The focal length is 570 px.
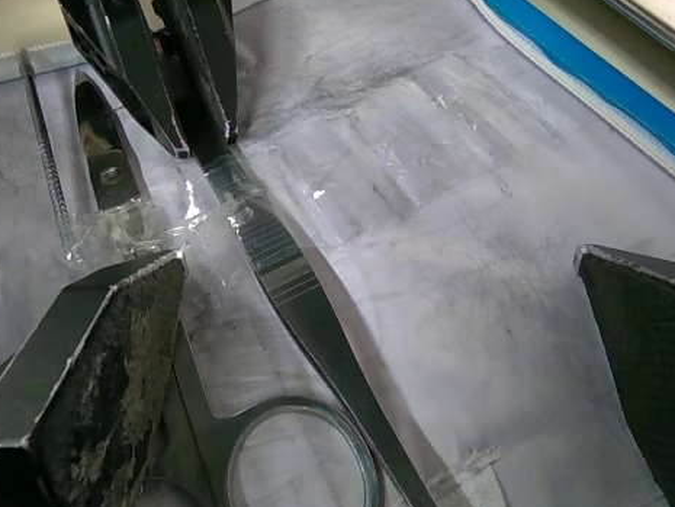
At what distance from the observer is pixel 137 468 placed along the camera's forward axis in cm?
8.3

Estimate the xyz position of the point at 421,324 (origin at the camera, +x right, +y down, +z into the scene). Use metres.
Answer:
(0.015, 0.013, 0.106)

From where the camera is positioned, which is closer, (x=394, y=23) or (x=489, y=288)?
(x=489, y=288)

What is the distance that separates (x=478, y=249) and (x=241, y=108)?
68mm

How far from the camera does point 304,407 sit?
0.10 m

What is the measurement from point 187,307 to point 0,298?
0.131 feet

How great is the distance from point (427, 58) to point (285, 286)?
74 mm

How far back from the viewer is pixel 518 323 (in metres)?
0.10

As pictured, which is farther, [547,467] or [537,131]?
[537,131]

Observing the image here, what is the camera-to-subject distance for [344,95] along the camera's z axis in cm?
14.1

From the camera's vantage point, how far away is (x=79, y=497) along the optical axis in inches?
2.46

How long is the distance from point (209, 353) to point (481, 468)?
0.05m

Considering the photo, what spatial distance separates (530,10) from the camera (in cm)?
15.8

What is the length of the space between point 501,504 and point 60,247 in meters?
0.10

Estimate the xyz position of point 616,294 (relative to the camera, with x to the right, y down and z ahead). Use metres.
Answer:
(0.042, 0.006, 0.087)

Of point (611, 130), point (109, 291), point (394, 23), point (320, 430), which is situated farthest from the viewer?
point (394, 23)

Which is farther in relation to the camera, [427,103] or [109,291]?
[427,103]

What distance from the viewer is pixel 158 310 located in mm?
91

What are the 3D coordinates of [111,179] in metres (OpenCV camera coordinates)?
(-0.052, -0.017, 0.130)

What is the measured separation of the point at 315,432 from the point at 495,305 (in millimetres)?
40

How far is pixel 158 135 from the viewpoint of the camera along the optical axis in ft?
0.42

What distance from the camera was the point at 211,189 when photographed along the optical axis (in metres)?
0.13

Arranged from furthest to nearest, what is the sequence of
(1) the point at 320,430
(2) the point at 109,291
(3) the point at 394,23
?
(3) the point at 394,23 → (1) the point at 320,430 → (2) the point at 109,291
